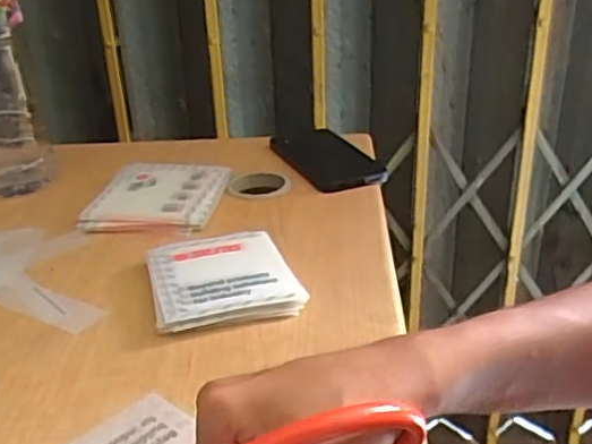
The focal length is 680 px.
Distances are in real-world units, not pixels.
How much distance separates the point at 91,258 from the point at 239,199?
0.161 metres

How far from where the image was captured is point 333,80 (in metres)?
1.091

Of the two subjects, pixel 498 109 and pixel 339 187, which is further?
pixel 498 109

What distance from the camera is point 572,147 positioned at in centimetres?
114.1

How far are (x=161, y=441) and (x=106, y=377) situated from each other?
7.3cm

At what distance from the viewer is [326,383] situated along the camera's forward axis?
10.89 inches

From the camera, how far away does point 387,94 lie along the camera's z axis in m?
1.127

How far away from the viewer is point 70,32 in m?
1.091

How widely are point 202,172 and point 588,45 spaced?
28.11 inches

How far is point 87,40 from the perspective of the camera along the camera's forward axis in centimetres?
111.5

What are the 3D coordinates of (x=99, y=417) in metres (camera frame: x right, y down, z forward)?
(-0.117, 0.116, 0.392)

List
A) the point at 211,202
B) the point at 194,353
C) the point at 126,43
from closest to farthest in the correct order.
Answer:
the point at 194,353 < the point at 211,202 < the point at 126,43

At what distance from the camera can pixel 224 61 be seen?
1.056 meters

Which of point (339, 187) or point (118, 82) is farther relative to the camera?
point (118, 82)

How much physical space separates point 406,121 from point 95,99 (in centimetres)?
52.9

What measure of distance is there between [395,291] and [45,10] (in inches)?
31.97

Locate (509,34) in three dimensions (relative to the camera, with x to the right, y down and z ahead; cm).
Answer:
(32.2, -28.3, 107.7)

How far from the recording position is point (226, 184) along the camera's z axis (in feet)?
2.240

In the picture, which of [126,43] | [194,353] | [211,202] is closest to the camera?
[194,353]

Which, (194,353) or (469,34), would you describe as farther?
(469,34)

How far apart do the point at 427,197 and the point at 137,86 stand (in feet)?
1.700

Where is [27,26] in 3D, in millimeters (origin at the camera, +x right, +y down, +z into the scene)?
(-423, -308, 1051)

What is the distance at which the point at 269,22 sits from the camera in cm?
112.1
